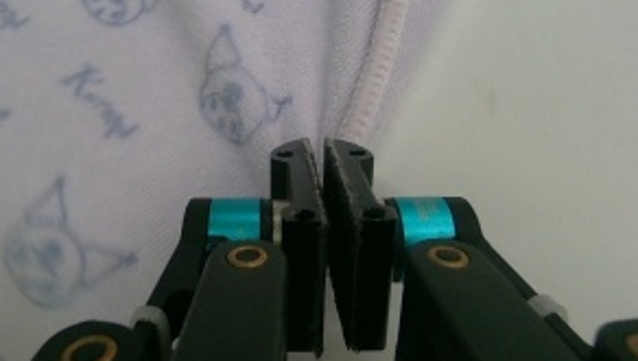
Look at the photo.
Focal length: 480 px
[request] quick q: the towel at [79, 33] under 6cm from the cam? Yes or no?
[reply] No
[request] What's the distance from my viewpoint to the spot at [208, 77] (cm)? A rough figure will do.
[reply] About 12cm
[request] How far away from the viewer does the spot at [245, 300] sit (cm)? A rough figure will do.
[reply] About 6cm
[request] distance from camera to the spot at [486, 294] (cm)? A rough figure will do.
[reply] About 6cm
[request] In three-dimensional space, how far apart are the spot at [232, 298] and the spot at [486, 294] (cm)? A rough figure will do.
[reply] About 3cm
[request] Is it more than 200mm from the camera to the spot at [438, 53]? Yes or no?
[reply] No
